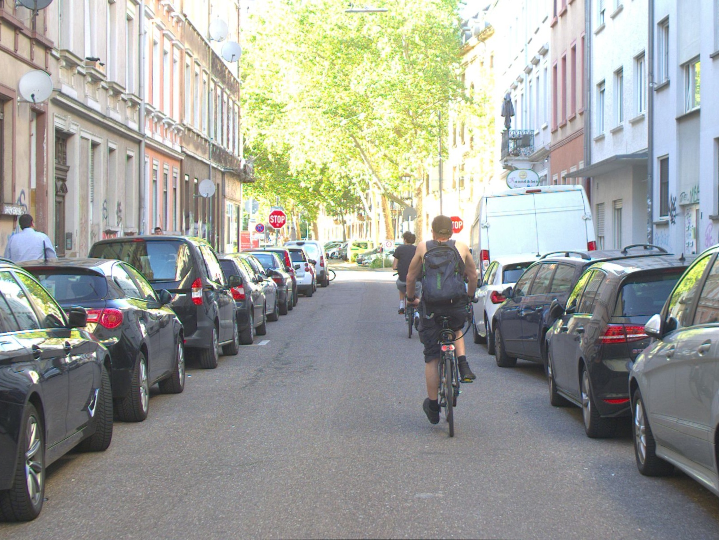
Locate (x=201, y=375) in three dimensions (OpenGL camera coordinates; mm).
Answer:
(-1915, -1270, -18738)

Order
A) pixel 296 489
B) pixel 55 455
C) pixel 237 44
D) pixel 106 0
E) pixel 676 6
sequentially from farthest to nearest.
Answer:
pixel 237 44
pixel 106 0
pixel 676 6
pixel 296 489
pixel 55 455

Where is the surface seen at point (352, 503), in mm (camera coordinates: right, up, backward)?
(-44, -1363, -9067)

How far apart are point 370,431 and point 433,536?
4.63m

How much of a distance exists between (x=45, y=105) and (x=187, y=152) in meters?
18.8

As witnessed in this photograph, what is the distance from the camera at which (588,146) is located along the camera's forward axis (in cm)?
4313

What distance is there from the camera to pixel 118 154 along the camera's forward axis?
35.3 m

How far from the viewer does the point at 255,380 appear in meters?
17.8

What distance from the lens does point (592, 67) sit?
42299mm

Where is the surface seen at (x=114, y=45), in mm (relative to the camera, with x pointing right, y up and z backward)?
(-5588, 5079, -35193)

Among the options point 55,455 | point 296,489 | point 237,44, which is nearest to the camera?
point 55,455

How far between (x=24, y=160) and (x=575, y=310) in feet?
48.0

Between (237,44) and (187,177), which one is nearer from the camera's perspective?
(187,177)

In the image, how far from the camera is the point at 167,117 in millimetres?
43229

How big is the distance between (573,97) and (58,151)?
2170 centimetres

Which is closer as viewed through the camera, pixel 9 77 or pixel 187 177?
pixel 9 77

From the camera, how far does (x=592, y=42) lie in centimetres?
4233

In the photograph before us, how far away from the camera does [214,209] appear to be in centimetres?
5526

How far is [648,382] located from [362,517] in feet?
9.69

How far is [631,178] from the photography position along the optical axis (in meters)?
35.6

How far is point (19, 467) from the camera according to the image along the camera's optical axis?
795 cm

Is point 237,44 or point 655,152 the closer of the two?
point 655,152

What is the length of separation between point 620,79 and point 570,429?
25.2 m
